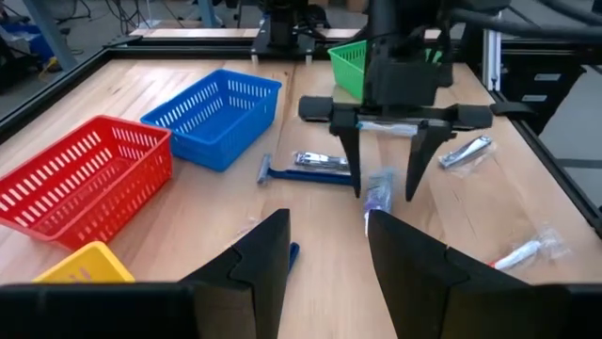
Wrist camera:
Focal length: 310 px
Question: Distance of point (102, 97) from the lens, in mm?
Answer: 505 millimetres, roughly.

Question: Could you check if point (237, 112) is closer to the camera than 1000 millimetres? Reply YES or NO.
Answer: YES

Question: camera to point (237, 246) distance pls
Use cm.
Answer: 7.7 centimetres, roughly.

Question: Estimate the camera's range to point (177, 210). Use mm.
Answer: Somewhere near 322 millimetres.

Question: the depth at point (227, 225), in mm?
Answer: Around 307 millimetres.

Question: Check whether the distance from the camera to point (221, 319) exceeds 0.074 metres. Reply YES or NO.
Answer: NO

